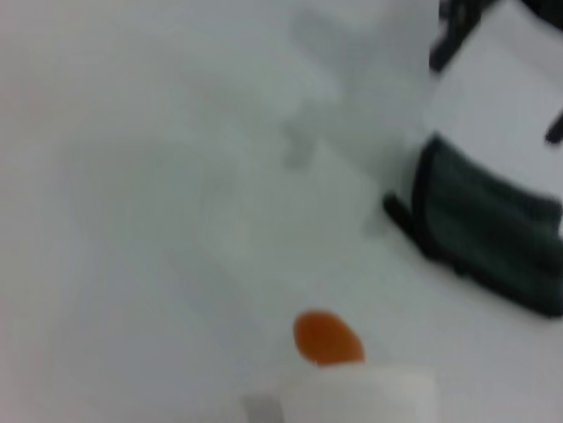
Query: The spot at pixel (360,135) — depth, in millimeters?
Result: 510 millimeters
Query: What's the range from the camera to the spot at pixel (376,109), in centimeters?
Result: 53.4 centimeters
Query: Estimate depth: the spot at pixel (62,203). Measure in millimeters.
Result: 390 millimeters
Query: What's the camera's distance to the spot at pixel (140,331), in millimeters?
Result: 360 millimeters
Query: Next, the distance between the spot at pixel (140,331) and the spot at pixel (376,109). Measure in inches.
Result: 10.2 inches
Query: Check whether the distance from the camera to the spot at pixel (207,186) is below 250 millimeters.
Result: no
